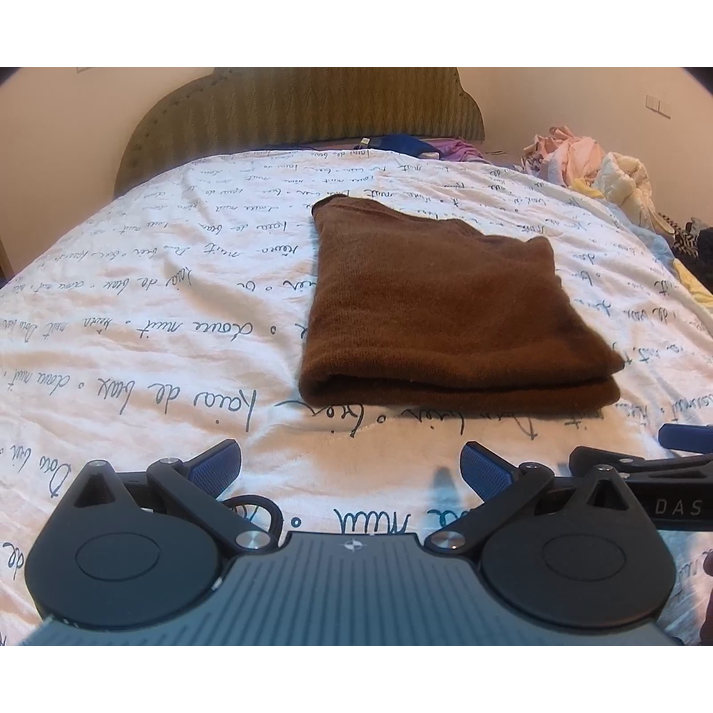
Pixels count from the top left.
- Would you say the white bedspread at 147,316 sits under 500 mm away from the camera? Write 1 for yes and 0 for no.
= 1
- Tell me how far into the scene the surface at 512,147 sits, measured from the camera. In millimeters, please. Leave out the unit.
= 1658
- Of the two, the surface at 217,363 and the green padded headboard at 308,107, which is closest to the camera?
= surface at 217,363
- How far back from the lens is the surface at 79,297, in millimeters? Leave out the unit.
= 250
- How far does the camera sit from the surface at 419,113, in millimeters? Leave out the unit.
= 1327
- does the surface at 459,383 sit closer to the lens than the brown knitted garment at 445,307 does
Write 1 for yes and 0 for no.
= 1
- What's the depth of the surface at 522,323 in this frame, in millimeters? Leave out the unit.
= 196
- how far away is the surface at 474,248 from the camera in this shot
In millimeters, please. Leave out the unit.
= 268
